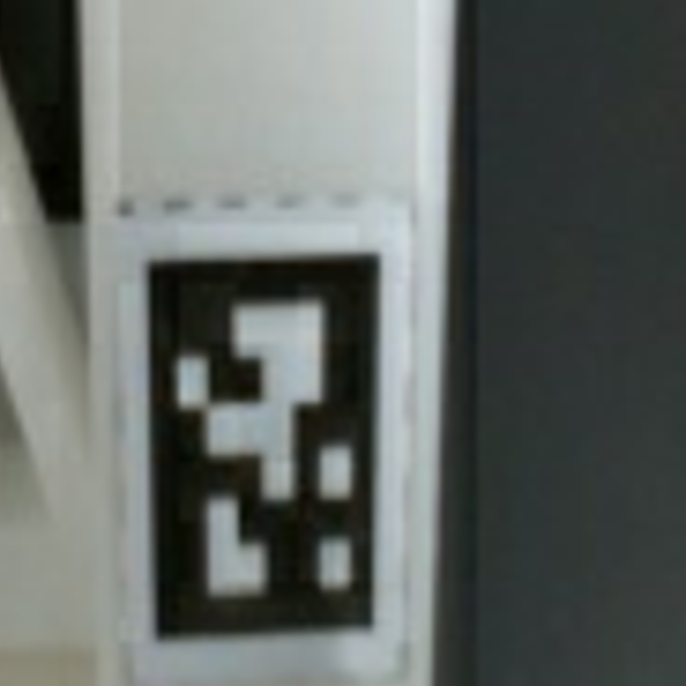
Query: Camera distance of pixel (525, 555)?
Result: Roughly 8.7 in.
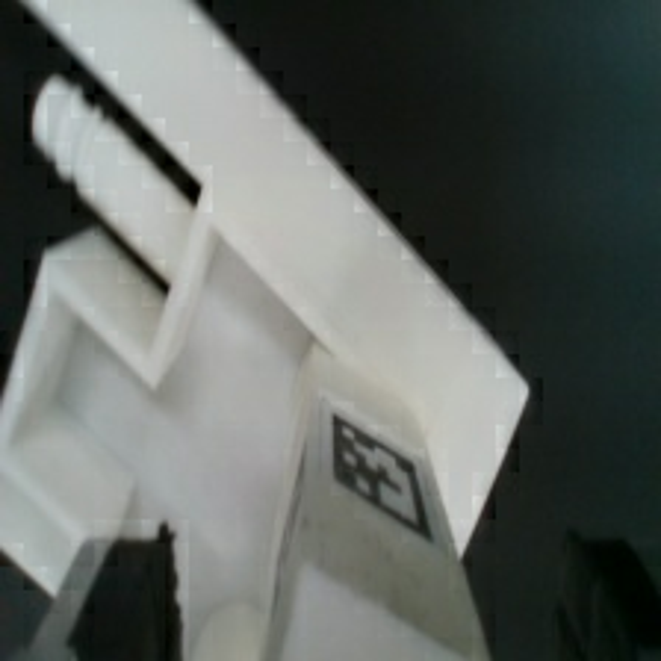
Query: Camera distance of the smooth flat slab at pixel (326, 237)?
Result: Roughly 4.9 in.
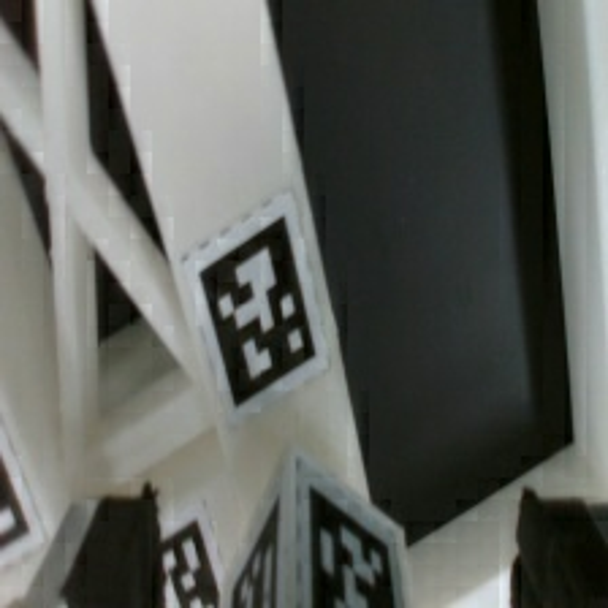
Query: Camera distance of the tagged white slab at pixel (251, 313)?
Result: Roughly 3.8 in.
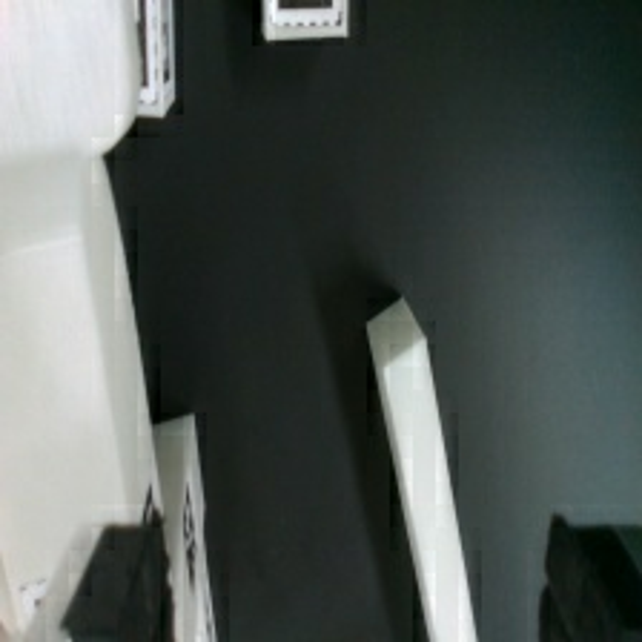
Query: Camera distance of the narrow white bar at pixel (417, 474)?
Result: Roughly 8.4 in.
